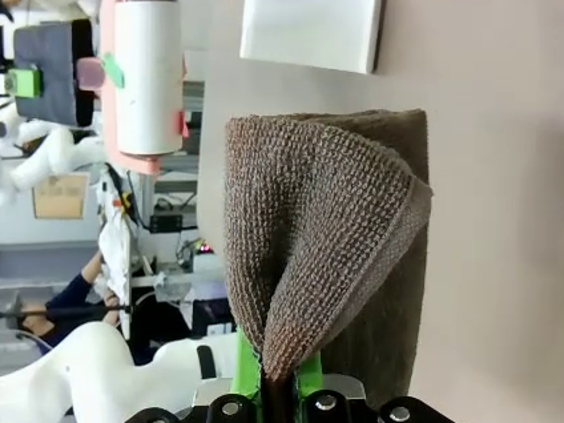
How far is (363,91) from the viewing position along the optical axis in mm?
416

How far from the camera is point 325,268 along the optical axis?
0.113 m

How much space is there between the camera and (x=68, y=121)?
350mm

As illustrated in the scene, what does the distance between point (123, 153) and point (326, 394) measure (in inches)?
10.34

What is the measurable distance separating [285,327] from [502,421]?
254 mm

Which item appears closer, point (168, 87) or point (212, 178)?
point (168, 87)

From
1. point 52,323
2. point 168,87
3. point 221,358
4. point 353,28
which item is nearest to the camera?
point 168,87

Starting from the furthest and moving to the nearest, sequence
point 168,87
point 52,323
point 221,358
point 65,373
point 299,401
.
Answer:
1. point 52,323
2. point 221,358
3. point 65,373
4. point 168,87
5. point 299,401

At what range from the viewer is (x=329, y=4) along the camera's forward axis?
0.383 m

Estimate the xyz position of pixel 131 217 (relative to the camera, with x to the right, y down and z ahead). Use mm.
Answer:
(-710, 29, 2217)

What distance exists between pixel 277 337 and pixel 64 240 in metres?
5.246

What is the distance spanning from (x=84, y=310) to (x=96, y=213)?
73.3 cm

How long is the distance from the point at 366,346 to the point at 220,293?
2.384 metres

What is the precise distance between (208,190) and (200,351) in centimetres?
26.6

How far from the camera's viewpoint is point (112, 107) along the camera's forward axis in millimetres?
319

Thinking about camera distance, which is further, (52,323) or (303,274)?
(52,323)

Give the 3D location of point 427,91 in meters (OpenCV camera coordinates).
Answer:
(0.109, -0.089, 0.346)

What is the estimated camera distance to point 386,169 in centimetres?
10.8

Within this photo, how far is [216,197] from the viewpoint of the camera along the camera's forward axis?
2.571 ft

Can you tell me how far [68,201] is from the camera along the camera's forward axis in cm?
286.6

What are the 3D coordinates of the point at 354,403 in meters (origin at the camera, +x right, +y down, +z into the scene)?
(0.017, 0.043, 0.103)

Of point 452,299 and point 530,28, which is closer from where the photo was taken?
point 530,28

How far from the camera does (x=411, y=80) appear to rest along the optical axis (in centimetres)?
36.1
